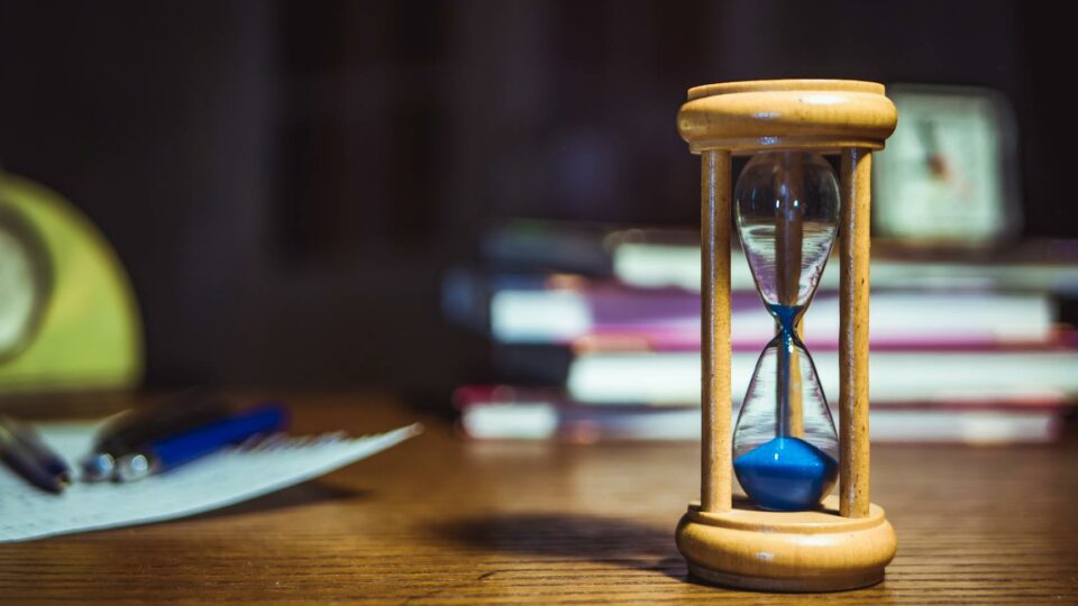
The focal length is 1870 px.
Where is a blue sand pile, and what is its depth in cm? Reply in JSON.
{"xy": [786, 475], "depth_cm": 48.0}
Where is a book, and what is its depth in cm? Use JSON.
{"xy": [750, 317], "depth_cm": 72.6}
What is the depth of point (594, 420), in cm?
74.2
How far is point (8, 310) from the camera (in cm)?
93.7
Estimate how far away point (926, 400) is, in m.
0.739
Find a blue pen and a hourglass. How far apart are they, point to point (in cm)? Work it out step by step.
Blue pen: at (199, 441), depth ≈ 64.0 cm
Hourglass: at (785, 372), depth ≈ 50.4 cm
Offset across the image ≈ 18.5 cm
Depth offset = 64.0 - 50.4 = 13.6 cm
Straight-line distance = √(offset across the image² + depth offset²) = √(18.5² + 13.6²) = 23.0 cm
